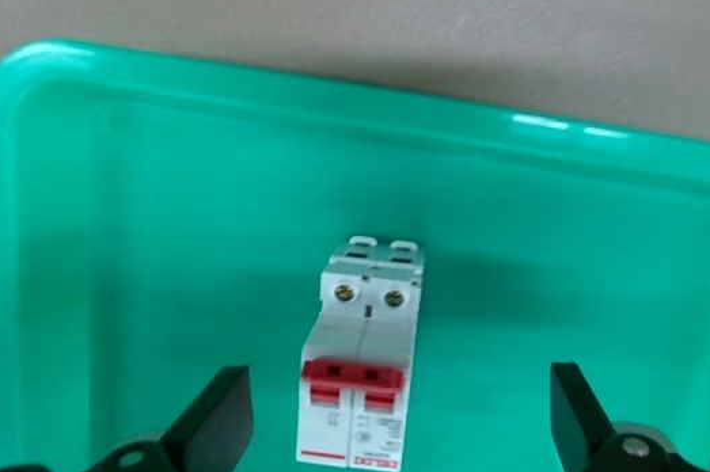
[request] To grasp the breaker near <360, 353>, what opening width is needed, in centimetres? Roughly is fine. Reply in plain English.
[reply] Side to side, the width of the breaker near <360, 353> is about 4 centimetres.
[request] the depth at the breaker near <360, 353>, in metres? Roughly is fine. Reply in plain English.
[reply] The distance between the lens and the breaker near <360, 353> is 0.17 metres.
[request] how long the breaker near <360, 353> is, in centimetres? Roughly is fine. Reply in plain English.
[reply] Judging from the image, the breaker near <360, 353> is about 9 centimetres long.
